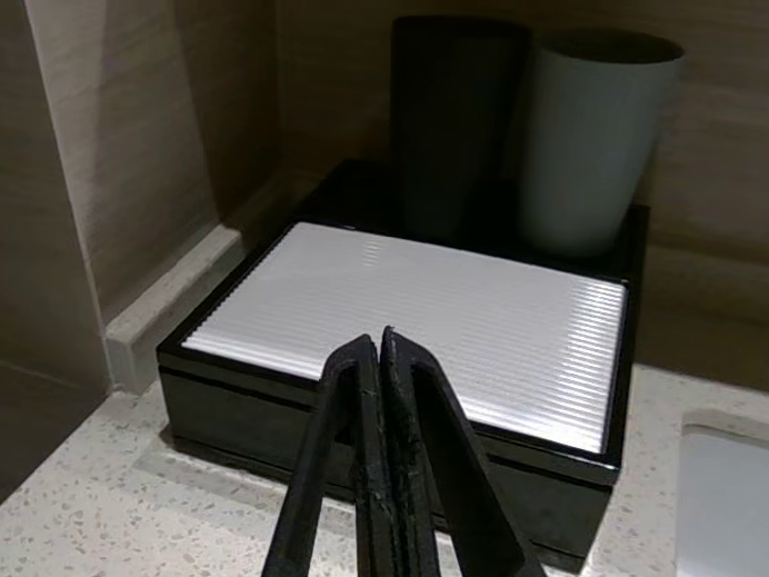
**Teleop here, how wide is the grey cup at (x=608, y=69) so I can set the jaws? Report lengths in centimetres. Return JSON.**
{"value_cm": 6.9}

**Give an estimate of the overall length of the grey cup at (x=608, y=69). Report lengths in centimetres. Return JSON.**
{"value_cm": 13.1}

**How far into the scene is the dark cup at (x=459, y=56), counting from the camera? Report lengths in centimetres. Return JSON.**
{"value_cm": 38.5}

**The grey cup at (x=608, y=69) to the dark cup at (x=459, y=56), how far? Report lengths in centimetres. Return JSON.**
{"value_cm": 7.7}

